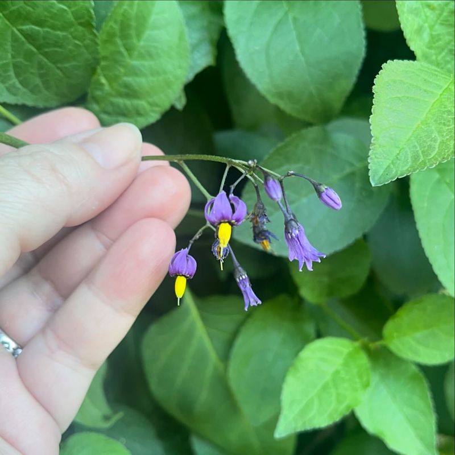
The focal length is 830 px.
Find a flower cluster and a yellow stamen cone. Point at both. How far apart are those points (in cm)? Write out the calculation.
Flower cluster: pixel (235, 214), depth ≈ 21.6 cm
Yellow stamen cone: pixel (180, 287), depth ≈ 22.5 cm
Difference across the image ≈ 2.5 cm
Depth difference = 22.5 − 21.6 = 0.9 cm
Distance = √(difference across the image² + depth difference²) = √(2.5² + 0.9²) = 2.7 cm
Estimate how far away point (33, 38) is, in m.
0.26
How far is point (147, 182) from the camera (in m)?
0.26
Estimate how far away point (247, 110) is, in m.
0.32
